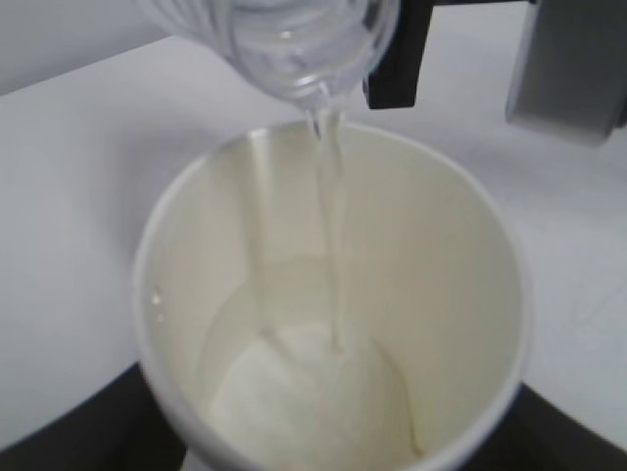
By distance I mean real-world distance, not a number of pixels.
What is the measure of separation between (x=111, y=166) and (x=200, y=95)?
9.2 cm

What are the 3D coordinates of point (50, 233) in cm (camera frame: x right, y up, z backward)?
(-14.2, -0.7, -26.2)

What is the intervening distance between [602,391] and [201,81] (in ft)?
1.05

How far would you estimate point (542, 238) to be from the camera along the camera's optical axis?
0.27m

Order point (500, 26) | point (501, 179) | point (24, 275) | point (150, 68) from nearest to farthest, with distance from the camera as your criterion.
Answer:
1. point (24, 275)
2. point (501, 179)
3. point (150, 68)
4. point (500, 26)

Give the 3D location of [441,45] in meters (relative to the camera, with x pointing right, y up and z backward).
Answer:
(0.111, 0.150, -0.420)

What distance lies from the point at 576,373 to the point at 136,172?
258 millimetres

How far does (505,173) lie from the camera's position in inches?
12.15

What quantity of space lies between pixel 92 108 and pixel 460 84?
0.28 meters

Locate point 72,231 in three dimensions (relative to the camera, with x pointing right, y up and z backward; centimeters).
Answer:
(-13.0, -0.6, -26.3)

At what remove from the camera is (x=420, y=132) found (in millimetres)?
339

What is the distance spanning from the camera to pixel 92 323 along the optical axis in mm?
222

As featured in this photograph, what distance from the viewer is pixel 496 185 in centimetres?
30.0

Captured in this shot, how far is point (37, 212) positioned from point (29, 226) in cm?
1.1

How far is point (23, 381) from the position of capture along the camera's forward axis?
202mm

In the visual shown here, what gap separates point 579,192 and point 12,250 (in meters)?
0.32

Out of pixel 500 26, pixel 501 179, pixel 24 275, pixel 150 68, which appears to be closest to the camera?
pixel 24 275

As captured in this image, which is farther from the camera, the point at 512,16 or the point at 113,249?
the point at 512,16

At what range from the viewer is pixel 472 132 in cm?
33.9

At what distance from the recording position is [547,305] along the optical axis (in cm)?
23.8

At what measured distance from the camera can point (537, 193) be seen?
29.5 cm

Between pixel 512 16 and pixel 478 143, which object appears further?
pixel 512 16
